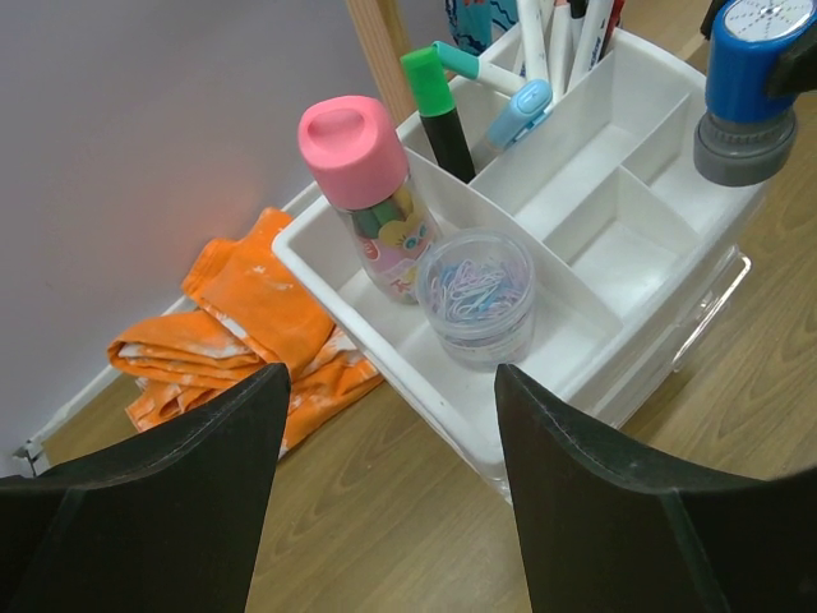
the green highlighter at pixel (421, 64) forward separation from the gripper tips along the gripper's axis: 18.6 cm
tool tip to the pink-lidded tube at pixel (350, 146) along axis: 10.5 cm
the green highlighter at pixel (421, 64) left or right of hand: Right
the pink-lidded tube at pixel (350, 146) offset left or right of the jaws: Left 1.9 cm
